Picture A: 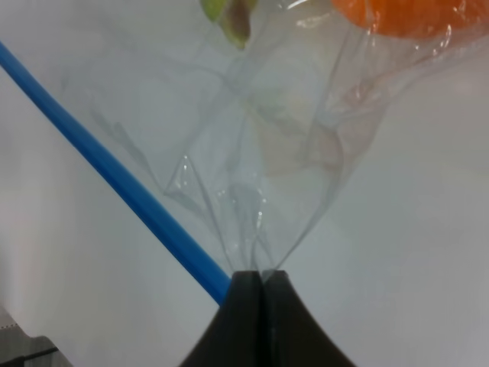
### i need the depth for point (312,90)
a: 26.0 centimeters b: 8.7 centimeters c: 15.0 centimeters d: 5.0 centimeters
a

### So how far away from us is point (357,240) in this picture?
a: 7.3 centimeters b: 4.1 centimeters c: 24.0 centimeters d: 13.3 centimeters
c

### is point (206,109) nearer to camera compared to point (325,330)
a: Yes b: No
b

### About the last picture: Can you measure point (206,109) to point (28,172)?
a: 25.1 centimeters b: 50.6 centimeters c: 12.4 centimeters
a

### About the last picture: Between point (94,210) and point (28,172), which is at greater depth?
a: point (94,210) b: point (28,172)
b

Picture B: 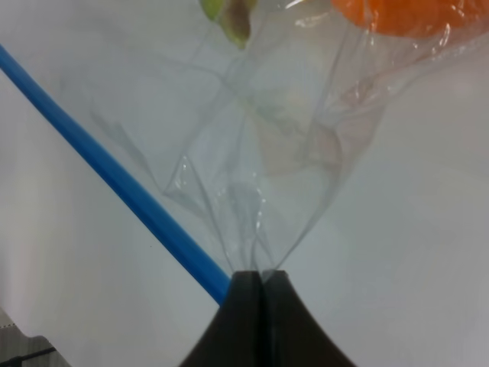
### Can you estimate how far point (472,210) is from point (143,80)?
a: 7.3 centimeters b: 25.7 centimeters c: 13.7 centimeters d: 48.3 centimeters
b

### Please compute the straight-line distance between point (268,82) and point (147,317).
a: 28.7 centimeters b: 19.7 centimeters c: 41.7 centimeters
b

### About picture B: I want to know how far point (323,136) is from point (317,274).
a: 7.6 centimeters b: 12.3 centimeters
a

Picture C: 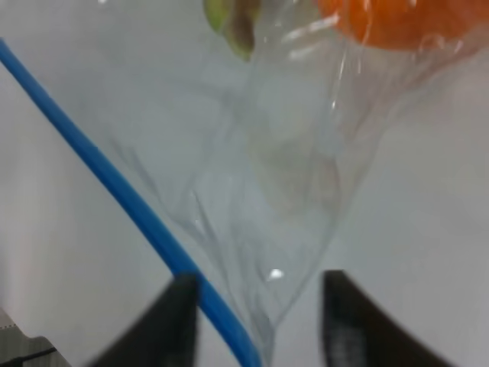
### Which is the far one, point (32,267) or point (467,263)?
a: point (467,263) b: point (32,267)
b

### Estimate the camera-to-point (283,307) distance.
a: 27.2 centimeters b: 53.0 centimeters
a

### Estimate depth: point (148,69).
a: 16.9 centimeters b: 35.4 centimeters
b

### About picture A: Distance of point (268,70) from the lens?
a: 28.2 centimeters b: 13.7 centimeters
a

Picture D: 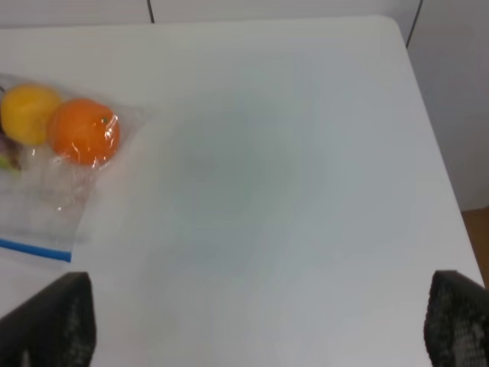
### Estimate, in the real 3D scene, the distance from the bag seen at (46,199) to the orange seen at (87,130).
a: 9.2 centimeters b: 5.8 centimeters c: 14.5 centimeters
a

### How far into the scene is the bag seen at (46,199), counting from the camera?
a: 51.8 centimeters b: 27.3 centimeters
a

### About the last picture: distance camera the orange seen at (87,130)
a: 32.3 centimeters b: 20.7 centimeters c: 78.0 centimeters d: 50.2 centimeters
d

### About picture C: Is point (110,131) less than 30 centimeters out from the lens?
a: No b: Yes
a

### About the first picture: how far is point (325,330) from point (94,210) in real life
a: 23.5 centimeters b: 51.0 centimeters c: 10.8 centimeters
a

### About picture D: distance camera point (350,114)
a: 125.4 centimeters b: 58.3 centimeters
b

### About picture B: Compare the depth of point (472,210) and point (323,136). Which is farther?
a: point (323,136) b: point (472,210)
a

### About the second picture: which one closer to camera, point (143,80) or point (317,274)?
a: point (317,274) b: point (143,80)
a

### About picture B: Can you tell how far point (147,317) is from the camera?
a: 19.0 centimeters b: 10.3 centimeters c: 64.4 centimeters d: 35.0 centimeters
d

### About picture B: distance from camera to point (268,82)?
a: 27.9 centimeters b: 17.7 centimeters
a

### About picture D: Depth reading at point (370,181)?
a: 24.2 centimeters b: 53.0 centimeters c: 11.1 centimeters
b

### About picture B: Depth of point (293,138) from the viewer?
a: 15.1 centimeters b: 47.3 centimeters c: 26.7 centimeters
c

